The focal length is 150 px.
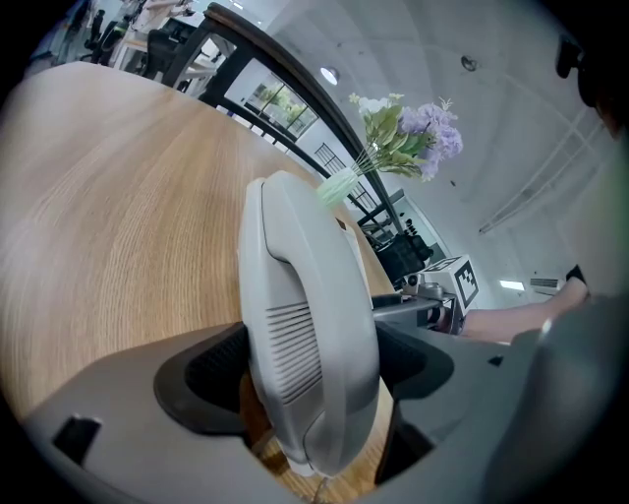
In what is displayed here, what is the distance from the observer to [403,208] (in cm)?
580.6

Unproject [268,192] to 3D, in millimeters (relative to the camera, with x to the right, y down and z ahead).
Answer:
(-26, -35, 80)

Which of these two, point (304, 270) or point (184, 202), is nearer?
point (304, 270)

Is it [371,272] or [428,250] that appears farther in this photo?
[428,250]

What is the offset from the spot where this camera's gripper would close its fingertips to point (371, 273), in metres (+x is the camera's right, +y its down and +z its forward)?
(0.167, 0.009, 0.323)

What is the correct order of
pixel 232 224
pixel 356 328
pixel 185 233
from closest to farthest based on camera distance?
pixel 356 328
pixel 185 233
pixel 232 224

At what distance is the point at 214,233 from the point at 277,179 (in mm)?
90

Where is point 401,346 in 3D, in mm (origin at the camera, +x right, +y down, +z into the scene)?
(41, 44, 57)

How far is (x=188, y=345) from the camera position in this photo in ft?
0.14

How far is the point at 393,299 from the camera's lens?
20.4cm

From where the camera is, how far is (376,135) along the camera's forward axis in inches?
8.70

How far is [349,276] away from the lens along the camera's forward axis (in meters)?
0.07

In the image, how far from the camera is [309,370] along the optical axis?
0.223ft

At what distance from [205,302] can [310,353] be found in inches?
3.16

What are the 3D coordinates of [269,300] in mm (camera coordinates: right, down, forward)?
(-22, 24, 70)

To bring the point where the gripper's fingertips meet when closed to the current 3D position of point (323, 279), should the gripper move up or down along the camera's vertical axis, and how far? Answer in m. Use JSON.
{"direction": "up", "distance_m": 0.042}

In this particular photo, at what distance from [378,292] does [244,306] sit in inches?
15.64

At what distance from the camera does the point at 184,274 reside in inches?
3.46

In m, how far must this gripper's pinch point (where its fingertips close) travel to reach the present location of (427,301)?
0.14

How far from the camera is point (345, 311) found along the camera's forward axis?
6.1 centimetres

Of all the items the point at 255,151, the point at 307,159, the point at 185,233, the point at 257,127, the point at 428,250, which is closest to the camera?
the point at 185,233

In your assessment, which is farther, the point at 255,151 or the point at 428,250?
the point at 428,250

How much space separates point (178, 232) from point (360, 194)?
22.725ft

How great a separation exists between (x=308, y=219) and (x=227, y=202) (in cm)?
13.8

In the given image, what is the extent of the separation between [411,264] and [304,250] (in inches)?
84.55

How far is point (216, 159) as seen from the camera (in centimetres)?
18.1

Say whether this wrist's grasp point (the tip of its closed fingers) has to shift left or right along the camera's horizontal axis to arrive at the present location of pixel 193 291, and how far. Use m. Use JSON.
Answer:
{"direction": "left", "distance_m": 0.094}
